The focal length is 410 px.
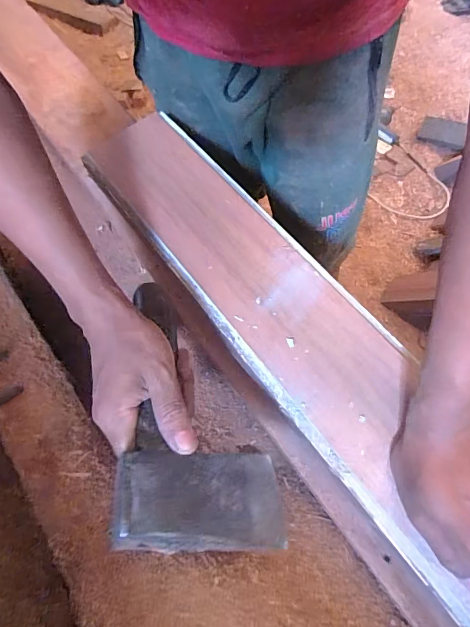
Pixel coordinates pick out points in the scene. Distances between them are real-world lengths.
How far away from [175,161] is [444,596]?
52.0 centimetres

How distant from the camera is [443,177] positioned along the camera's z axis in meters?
1.613

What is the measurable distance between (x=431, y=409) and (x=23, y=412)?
0.359 m

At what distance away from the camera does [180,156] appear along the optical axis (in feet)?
1.726

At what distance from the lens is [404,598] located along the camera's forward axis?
36.9 centimetres

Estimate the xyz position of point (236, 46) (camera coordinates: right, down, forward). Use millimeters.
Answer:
(2, -313, 463)

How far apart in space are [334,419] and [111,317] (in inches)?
8.60

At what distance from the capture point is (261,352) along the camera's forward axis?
0.407 m

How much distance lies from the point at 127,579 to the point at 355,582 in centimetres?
21.3

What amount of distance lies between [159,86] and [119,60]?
186.0cm

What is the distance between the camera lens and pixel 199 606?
0.321 meters

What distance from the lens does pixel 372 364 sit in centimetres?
40.0

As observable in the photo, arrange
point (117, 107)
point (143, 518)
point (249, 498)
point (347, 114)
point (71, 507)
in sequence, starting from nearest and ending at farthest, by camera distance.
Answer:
point (143, 518), point (249, 498), point (71, 507), point (347, 114), point (117, 107)

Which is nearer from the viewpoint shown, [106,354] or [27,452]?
[106,354]

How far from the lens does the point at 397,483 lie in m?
0.350

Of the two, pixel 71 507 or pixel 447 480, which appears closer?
pixel 447 480

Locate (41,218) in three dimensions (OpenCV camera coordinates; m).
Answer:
(-0.151, -0.075, 0.316)

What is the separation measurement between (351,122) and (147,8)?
0.952 ft

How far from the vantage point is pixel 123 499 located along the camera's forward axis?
264 millimetres

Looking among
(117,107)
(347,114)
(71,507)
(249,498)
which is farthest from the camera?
(117,107)

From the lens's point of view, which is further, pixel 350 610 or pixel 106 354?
pixel 350 610

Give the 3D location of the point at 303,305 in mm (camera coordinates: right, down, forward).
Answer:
(72, -9, 430)

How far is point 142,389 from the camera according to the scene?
0.314 metres
